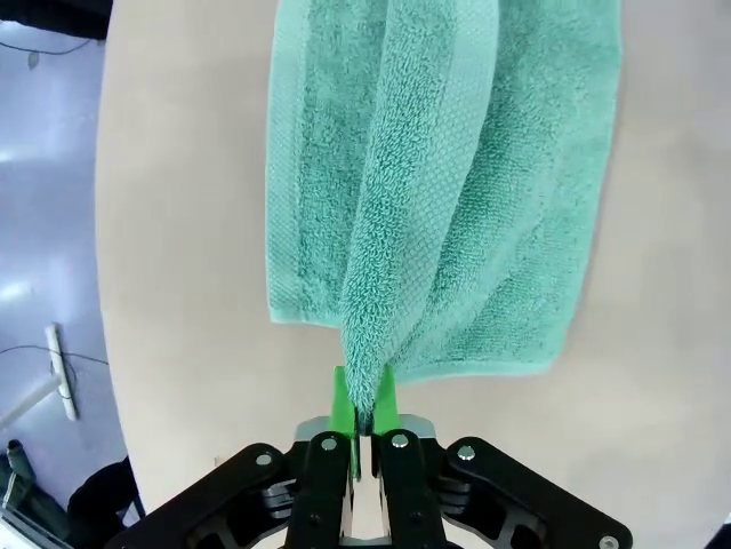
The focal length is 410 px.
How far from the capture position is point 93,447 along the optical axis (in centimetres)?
164.9

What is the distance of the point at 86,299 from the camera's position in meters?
1.366

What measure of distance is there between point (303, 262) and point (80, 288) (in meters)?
1.565

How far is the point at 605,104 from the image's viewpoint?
0.562ft

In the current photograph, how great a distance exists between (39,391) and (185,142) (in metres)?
1.810

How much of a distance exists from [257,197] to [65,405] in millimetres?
1968

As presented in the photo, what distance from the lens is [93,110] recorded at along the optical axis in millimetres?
1124

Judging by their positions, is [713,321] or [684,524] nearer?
[713,321]

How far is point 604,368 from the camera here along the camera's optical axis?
22.3 cm

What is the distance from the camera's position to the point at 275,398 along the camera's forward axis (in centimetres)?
26.2

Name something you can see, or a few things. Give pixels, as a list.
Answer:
- towel (440,193)

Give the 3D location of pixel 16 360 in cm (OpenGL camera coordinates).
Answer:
(-181.0, -40.9, -158.5)

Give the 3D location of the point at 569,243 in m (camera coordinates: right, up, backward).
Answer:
(0.105, 0.020, -0.195)

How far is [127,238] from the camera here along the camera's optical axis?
0.243 m

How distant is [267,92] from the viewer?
0.667ft

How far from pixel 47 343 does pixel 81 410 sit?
0.352 meters

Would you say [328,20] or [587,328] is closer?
[328,20]

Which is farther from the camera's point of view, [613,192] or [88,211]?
[88,211]
